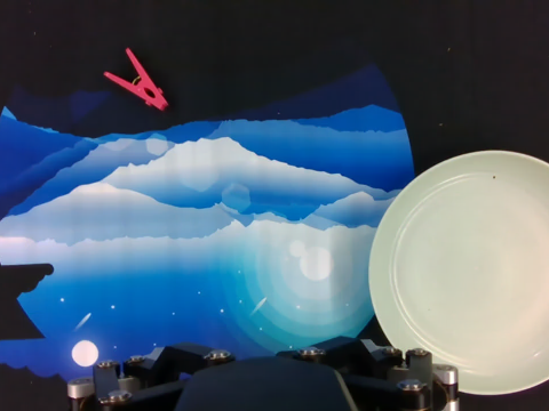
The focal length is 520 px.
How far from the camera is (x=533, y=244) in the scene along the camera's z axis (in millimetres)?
453

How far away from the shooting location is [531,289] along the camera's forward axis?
45.4cm

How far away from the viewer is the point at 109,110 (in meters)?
0.446

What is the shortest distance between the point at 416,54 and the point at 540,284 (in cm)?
22.8

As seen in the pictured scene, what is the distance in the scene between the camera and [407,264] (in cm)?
44.6

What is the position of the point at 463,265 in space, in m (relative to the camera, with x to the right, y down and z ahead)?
(0.164, 0.052, 0.452)

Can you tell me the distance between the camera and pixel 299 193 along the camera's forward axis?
0.452m

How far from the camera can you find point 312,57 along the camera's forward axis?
1.478ft

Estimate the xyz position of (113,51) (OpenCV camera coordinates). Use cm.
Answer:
(-13.8, -13.2, 44.5)

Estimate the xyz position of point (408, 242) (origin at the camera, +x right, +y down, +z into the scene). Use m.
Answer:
(0.115, 0.032, 0.444)

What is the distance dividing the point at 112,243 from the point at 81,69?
0.153 m

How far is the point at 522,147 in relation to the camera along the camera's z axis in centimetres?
45.6

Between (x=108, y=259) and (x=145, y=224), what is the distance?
0.045 meters

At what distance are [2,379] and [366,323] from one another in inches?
12.61

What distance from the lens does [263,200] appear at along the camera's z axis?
17.74 inches

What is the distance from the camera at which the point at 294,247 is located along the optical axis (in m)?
0.452

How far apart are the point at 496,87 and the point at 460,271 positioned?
0.535ft

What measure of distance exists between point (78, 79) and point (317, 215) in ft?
0.778
